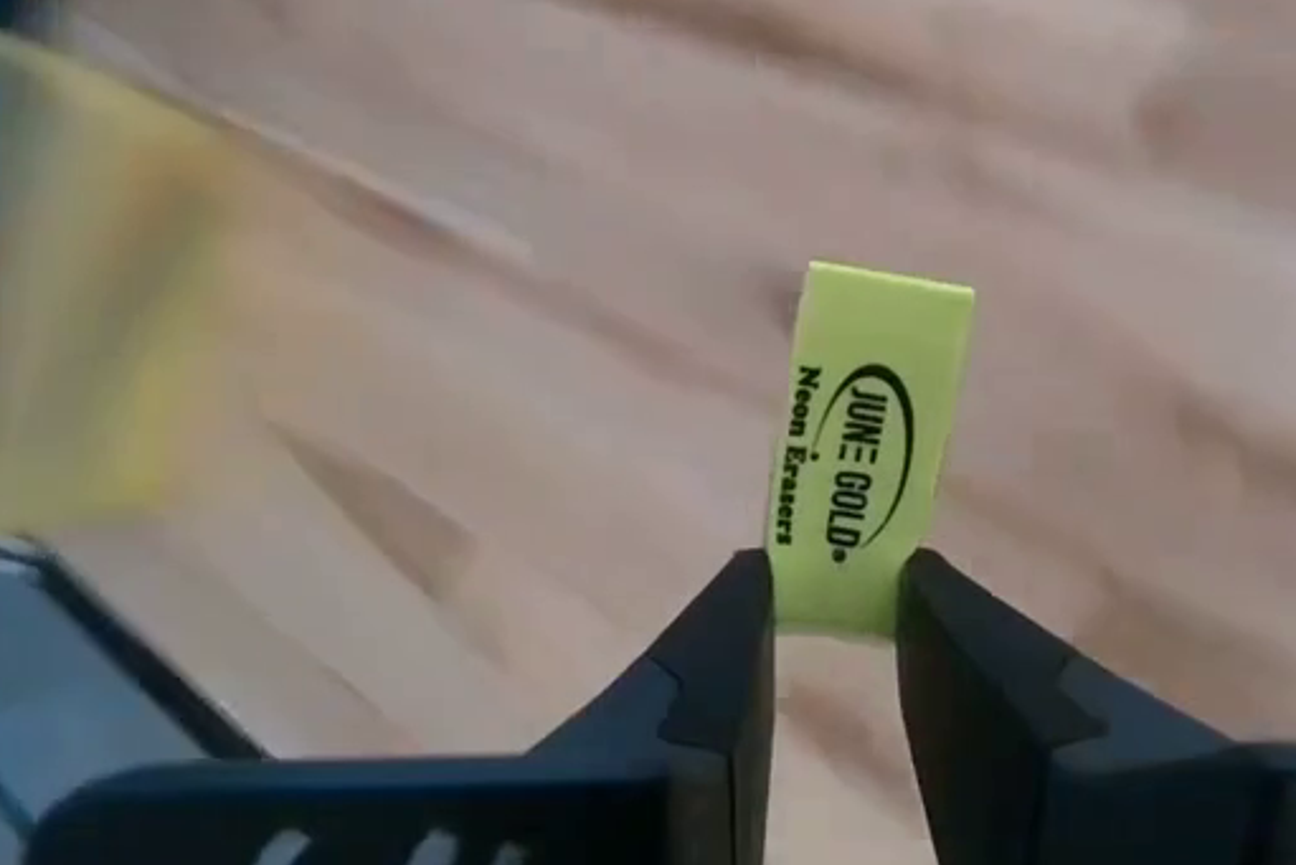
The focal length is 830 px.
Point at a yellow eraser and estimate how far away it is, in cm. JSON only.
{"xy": [868, 445], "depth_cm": 10.1}
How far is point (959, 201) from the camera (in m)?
0.22
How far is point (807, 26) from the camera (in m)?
0.24
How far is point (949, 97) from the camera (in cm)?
22.4
